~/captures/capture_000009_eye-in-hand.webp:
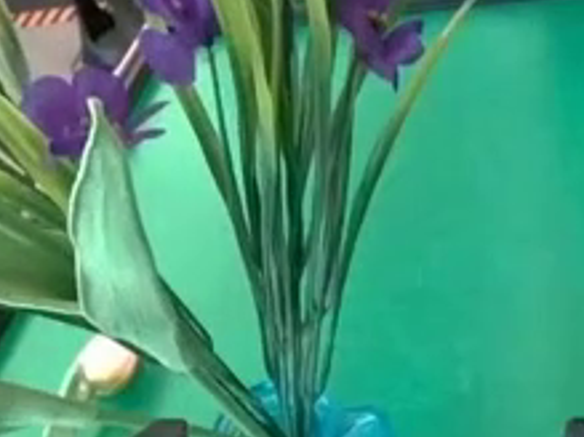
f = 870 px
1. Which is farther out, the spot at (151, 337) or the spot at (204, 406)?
spot at (204, 406)
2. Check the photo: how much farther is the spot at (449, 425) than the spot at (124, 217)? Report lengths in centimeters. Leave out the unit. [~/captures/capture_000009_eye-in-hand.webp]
26.4
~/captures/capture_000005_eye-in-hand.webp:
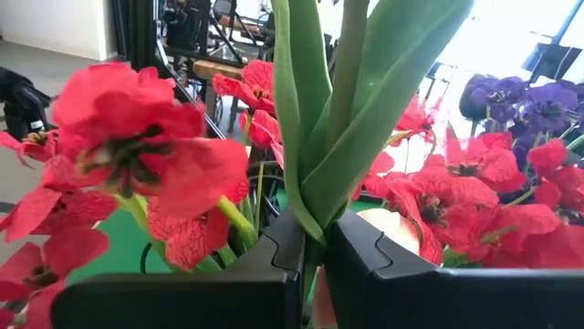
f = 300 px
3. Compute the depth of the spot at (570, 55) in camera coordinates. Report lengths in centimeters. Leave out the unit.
297.8
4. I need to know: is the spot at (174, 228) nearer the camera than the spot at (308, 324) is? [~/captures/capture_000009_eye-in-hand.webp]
No.
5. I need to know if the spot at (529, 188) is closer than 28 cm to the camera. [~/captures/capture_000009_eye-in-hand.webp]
No.
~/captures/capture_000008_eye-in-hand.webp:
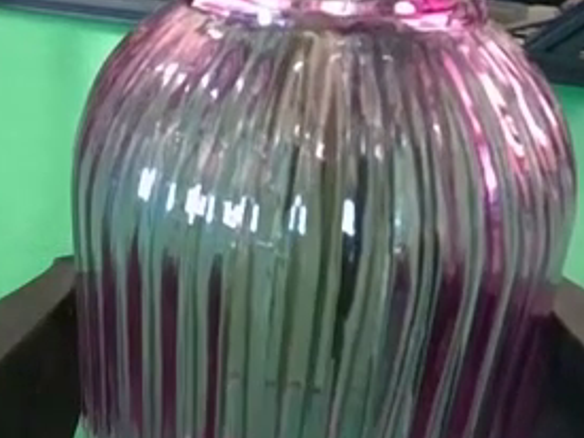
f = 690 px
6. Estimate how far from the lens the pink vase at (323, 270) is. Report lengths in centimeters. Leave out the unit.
7.3
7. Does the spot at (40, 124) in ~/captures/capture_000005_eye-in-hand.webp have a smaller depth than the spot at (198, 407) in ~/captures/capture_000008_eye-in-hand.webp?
No.
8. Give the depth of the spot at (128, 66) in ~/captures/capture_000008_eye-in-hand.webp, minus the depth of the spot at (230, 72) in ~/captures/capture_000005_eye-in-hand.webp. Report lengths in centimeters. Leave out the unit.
-145.1
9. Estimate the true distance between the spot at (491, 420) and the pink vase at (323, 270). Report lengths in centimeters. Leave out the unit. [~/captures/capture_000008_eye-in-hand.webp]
3.2
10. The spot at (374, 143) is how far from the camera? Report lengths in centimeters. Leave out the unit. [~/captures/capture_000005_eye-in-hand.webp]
8.1
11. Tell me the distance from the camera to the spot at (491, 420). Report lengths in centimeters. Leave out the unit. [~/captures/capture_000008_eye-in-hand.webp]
8.9
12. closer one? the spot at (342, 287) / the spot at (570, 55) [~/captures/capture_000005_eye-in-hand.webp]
spot at (342, 287)
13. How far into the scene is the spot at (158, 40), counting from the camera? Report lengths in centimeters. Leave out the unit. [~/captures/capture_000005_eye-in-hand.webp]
53.5
